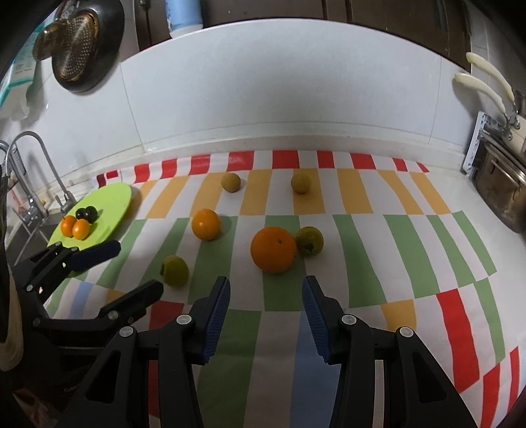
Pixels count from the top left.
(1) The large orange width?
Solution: around 0.038 m
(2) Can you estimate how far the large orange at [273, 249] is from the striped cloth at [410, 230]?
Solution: around 0.173 m
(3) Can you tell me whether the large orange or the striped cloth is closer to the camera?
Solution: the large orange
